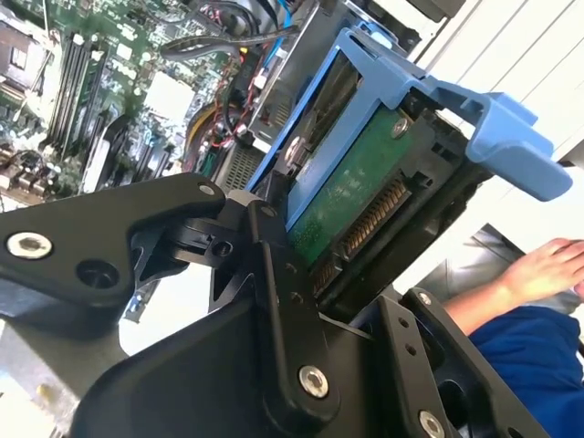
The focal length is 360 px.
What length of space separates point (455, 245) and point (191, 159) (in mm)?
396

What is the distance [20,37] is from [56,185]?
0.592 feet

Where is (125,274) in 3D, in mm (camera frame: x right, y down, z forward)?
(-31, 11, 68)

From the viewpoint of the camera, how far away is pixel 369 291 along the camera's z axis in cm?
10.4

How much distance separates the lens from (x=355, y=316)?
0.11m

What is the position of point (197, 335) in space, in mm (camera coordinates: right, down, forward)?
(-18, 23, 71)

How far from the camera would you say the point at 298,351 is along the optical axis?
69 mm

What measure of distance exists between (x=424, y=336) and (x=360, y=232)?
0.137ft

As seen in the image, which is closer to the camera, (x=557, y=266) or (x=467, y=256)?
(x=557, y=266)

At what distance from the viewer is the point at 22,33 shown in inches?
14.80

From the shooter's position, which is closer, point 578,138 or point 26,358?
point 26,358

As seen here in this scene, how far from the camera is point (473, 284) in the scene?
77.8cm

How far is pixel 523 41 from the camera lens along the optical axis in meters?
0.37

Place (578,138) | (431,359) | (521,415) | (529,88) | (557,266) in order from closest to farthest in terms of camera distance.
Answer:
1. (521,415)
2. (431,359)
3. (529,88)
4. (578,138)
5. (557,266)

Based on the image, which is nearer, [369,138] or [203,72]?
[369,138]

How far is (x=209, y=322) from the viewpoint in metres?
0.07

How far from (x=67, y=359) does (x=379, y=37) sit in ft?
0.82

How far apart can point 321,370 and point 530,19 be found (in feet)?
1.45

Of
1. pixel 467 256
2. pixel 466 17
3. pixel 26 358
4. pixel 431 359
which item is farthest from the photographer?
pixel 467 256

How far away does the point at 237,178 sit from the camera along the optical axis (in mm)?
340

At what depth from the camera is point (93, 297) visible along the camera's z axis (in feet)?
0.20

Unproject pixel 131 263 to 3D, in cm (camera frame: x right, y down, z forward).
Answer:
(-3.2, 0.9, 7.2)

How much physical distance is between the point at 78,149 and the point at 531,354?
0.86 m
